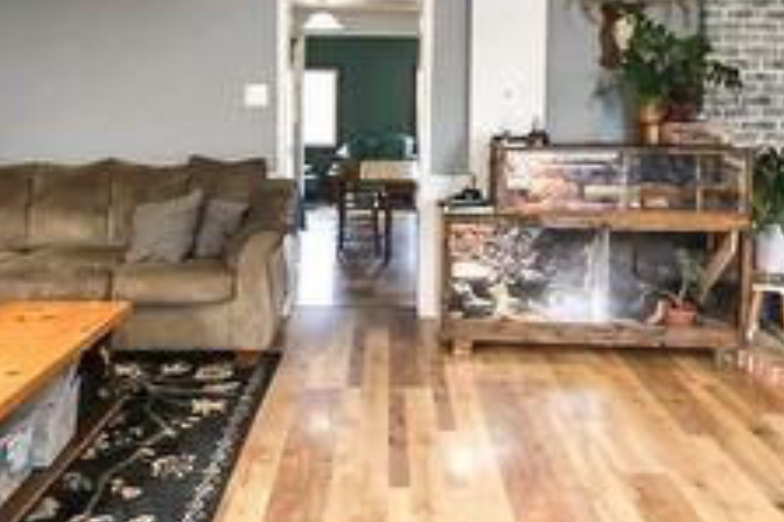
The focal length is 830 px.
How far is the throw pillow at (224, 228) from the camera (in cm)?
428.3
